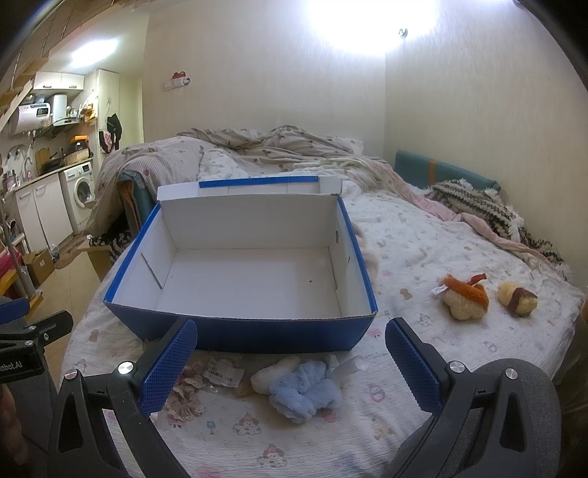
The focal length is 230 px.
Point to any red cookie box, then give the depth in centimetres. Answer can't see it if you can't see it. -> can't see it
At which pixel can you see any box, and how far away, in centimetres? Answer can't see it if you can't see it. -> 250,272, 41.5 centimeters
